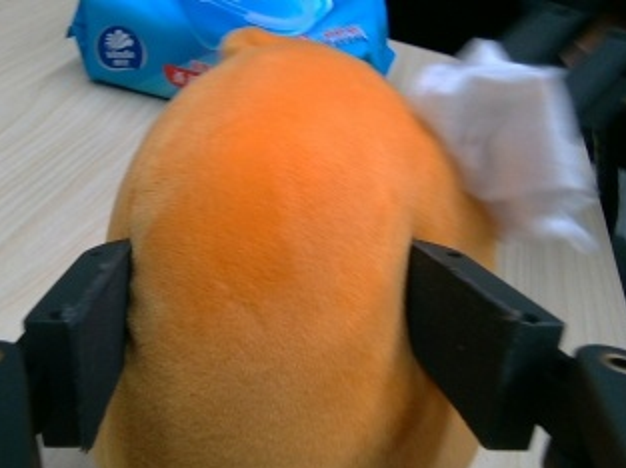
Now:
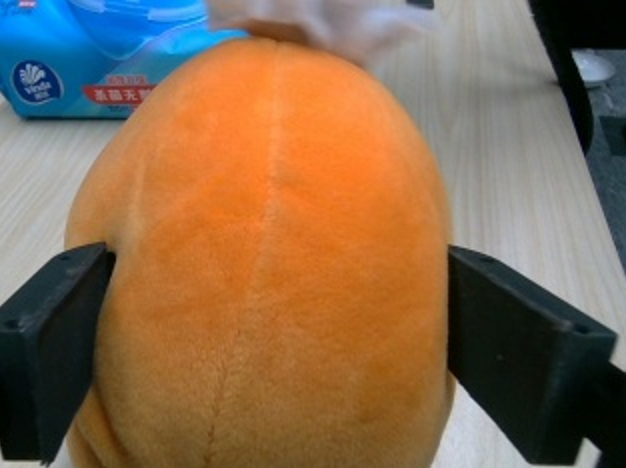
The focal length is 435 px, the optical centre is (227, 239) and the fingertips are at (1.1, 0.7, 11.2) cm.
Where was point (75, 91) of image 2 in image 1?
[155, 66]
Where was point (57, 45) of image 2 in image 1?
[153, 19]
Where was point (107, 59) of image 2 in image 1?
[198, 45]
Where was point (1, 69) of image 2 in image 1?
[89, 27]
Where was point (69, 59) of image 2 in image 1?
[161, 35]
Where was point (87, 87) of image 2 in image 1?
[168, 66]
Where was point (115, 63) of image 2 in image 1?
[205, 51]
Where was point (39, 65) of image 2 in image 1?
[129, 33]
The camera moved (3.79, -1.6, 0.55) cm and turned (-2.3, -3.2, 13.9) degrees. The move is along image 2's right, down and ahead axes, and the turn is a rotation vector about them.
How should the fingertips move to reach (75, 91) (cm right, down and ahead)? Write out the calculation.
Match in image 1: (155, 66)
Lens distortion: small
Corrected for the turn = (155, 66) rotated by (2.3, 3.2, -13.9) degrees = (137, 67)
Shift in x = 137 - 75 = 62 px
Pixels from centre = 137 - 227 = -90 px
Depth = (focal length · move right - pixels from centre · move ahead) / shift = (435 · 3.79 - (-90) · 0.55) / 62 = (1648.65 - (-49.5)) / 62 = 1698.15 / 62 = 27.4 cm
Right of the camera = (x - centre x) · depth / focal length = (75 - 227) · 27.4 / 435 = -9.6 cm
Down from the camera = (y - centre y) · depth / focal length = (91 - 239) · 27.4 / 435 = -9.3 cm
Offset = (right, down, depth) - fingertips = (-9.6, -9.3, 27.4) - (1.1, 0.7, 11.2) = (-10.7, -10.0, 16.2) cm
Would the fingertips close on that exact spot? no
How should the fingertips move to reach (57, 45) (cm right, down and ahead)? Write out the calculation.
Match in image 1: (153, 19)
Lens distortion: small
Corrected for the turn = (153, 19) rotated by (2.3, 3.2, -13.9) degrees = (123, 21)
Shift in x = 123 - 57 = 66 px
Pixels from centre = 123 - 227 = -104 px
Depth = (focal length · move right - pixels from centre · move ahead) / shift = (435 · 3.79 - (-104) · 0.55) / 66 = (1648.65 - (-57.2)) / 66 = 1705.85 / 66 = 25.8 cm
Right of the camera ≈ -10.3 cm
Down from the camera ≈ -11.7 cm
Offset = (right, down, depth) - fingertips = (-10.3, -11.7, 25.8) - (1.1, 0.7, 11.2) = (-11.4, -12.4, 14.6) cm
Would the fingertips close on that exact spot? no
